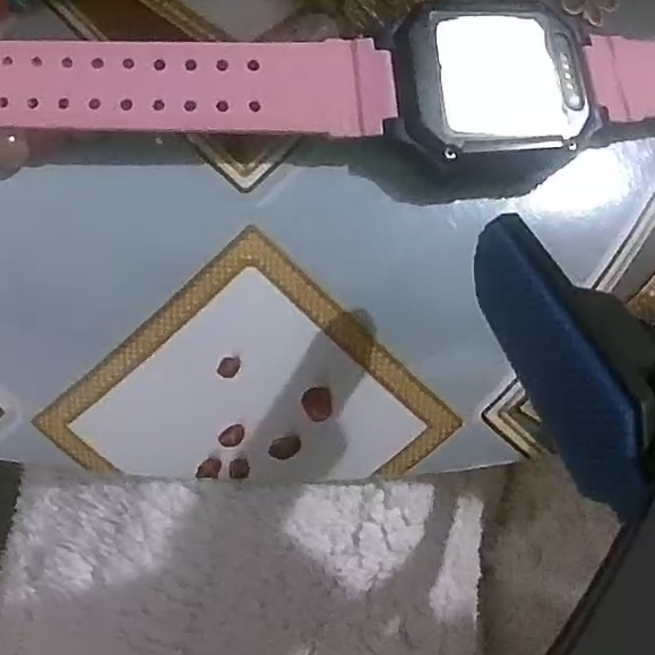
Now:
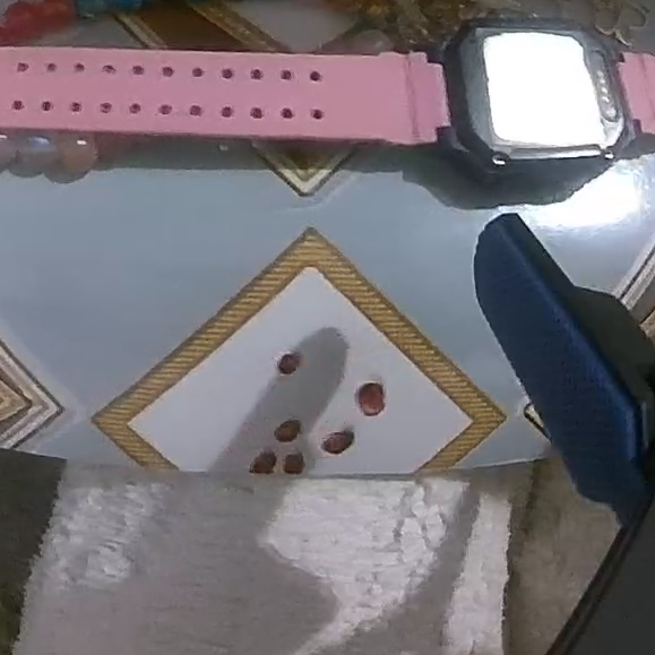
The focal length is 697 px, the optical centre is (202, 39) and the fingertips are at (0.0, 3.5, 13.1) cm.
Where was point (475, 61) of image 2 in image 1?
[427, 47]
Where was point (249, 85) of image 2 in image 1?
[184, 76]
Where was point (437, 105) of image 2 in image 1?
[385, 95]
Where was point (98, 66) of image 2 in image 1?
[27, 59]
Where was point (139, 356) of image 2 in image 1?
[78, 359]
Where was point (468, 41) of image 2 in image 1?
[420, 25]
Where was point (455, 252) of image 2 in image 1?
[407, 250]
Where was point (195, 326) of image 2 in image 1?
[132, 328]
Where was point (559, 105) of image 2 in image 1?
[518, 93]
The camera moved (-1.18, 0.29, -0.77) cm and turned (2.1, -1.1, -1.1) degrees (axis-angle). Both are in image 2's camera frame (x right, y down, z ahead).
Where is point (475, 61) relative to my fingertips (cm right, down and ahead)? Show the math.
Same point in image 1: (427, 47)
Lens distortion: too large to triangulate
Estimated depth ~ 15.3 cm
Right of the camera ~ 6.3 cm
Down from the camera ~ 0.5 cm
Offset = (right, down, depth) - fingertips = (6.3, 0.5, 15.3) - (0.0, 3.5, 13.1) = (6.3, -3.0, 2.2) cm
If I closed now, would that point be between the fingertips? no
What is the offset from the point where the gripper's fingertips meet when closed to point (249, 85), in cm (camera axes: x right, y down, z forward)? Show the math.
Same point in image 1: (184, 76)
Lens distortion: small
With the camera's turn undone = (184, 76) rotated by (-2.1, 1.1, 1.1) degrees = (196, 101)
Disparity in x = 196 - 249 = -53 px
Pixels from centre = 196 - 202 = -6 px
Depth = (focal length * move right - pixels from centre * move ahead) / disparity = (697 * (-1.18) - (-6) * (-0.77)) / (-53) = (-822.46 - 4.62) / (-53) = -827.08 / (-53) = 15.6 cm
Right of the camera = (x - centre x) * depth / focal length = (249 - 202) * 15.6 / 697 = 1.1 cm
Down from the camera = (y - centre y) * depth / focal length = (85 - 39) * 15.6 / 697 = 1.0 cm
Offset = (right, down, depth) - fingertips = (1.1, 1.0, 15.6) - (0.0, 3.5, 13.1) = (1.1, -2.5, 2.5) cm
If I closed now, would that point be between the fingertips? no
